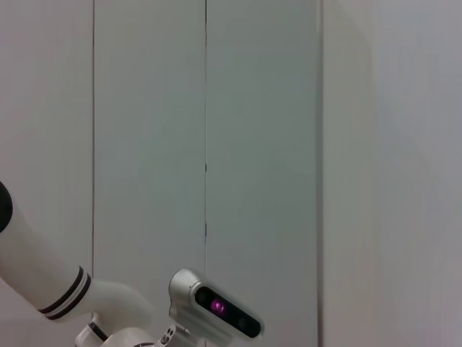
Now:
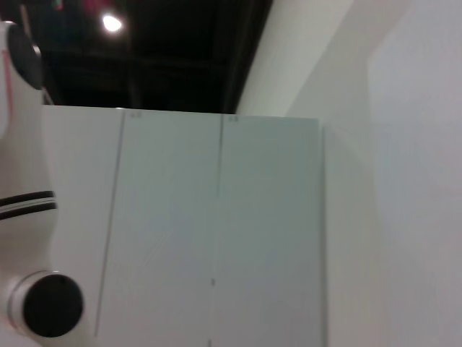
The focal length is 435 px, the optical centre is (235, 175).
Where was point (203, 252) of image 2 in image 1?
[193, 139]
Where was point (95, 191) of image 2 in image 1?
[73, 78]
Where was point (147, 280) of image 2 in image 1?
[137, 168]
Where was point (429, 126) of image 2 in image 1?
out of view
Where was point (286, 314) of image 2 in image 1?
[280, 198]
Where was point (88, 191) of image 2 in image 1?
[65, 78]
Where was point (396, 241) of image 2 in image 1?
[392, 120]
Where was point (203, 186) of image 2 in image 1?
[189, 68]
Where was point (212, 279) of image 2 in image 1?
[204, 166]
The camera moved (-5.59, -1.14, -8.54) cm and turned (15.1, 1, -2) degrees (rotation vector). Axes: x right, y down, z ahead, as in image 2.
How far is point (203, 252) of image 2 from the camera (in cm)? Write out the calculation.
Same point in image 1: (193, 139)
Lens distortion: small
With the camera's turn undone = (193, 139) rotated by (-15.1, -1, 2) degrees = (184, 253)
Shift in x = 184 - 203 = -19 px
Pixels from centre = 184 - 235 = -51 px
Depth = (focal length * move right - pixels from centre * move ahead) / shift = (435 * (-5.59) - (-51) * (-8.54)) / (-19) = (-2431.65 - 435.54) / (-19) = -2867.19 / (-19) = 150.9 cm
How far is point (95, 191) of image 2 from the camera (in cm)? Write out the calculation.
Same point in image 1: (73, 78)
Lens distortion: small
With the camera's turn undone = (73, 78) rotated by (-15.1, -1, 2) degrees = (70, 188)
Shift in x = 70 - 95 = -25 px
Pixels from centre = 70 - 235 = -165 px
Depth = (focal length * move right - pixels from centre * move ahead) / shift = (435 * (-5.59) - (-165) * (-8.54)) / (-25) = (-2431.65 - 1409.1) / (-25) = -3840.75 / (-25) = 153.6 cm
